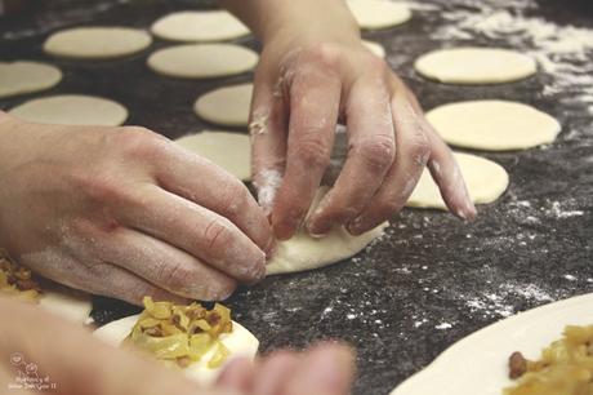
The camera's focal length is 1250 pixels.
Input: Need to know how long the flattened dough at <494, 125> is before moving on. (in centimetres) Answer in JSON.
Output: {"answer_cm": 8.7}
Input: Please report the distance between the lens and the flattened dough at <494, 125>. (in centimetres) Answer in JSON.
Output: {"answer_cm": 83.0}
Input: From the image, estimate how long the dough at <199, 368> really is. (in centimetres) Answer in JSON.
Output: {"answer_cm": 8.0}
